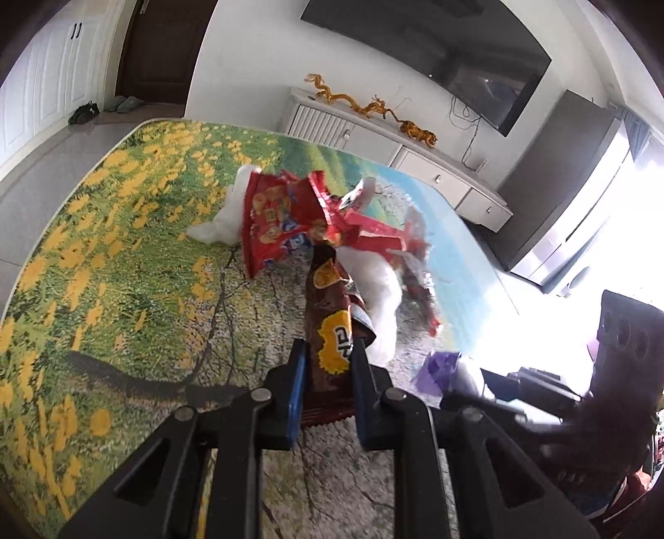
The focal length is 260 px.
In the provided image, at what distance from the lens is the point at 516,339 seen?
27.0cm

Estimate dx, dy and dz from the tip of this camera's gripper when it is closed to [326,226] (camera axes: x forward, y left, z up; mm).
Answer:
(17, 1, 66)

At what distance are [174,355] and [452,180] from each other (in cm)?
168.6

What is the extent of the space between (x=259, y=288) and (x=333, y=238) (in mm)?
62

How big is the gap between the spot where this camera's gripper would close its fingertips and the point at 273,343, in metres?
0.040

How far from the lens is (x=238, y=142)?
303 mm

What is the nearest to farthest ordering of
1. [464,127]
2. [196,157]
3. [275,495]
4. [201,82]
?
[275,495] → [196,157] → [201,82] → [464,127]

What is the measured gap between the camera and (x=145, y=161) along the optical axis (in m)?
0.210

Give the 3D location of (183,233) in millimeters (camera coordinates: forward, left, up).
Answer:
(174, 114, 36)

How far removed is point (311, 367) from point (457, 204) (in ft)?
5.851

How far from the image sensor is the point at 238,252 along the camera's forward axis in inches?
7.30

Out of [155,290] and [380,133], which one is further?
[380,133]

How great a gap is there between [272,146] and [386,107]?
1314mm

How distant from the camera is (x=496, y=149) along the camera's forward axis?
4.929ft

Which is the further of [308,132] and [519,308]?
[519,308]

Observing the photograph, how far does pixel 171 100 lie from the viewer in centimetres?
137.7

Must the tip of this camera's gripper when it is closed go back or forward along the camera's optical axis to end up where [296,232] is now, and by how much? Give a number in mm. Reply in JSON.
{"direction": "forward", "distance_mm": 24}

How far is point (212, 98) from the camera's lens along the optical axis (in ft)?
3.524

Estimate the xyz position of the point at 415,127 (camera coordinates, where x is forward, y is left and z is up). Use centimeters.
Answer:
(124.8, -50.9, 90.1)

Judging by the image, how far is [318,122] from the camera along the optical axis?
1.056 meters

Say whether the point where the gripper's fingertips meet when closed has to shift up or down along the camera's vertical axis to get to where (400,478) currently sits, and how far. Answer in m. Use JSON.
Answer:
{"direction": "down", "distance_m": 0.017}

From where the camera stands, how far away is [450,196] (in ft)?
4.920

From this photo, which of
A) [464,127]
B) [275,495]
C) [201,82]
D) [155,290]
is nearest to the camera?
[275,495]

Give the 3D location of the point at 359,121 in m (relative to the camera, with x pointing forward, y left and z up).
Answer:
(1.076, -0.151, 0.778)

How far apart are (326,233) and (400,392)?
9.9 cm

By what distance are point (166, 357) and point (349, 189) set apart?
0.945ft

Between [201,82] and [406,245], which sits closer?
[406,245]
